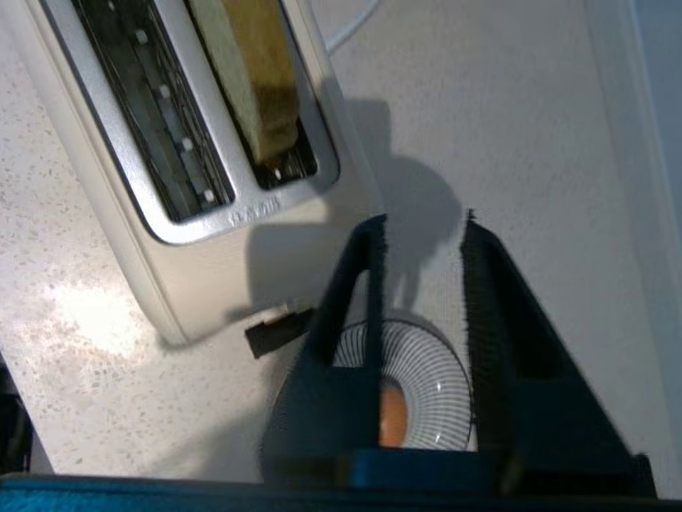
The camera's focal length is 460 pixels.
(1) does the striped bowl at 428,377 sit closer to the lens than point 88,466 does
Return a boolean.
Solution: false
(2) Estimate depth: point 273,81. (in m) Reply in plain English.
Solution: Point 273,81 is at a depth of 0.155m.
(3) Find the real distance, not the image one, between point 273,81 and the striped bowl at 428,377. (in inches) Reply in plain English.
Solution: The distance of point 273,81 from the striped bowl at 428,377 is about 12.6in.
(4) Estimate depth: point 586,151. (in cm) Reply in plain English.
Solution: The camera sees point 586,151 at a depth of 46.0cm.
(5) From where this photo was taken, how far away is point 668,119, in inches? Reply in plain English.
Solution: The range from the camera to point 668,119 is 16.6in.
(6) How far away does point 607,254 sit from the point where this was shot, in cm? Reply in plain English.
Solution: The z-distance from the camera to point 607,254 is 47.5cm.
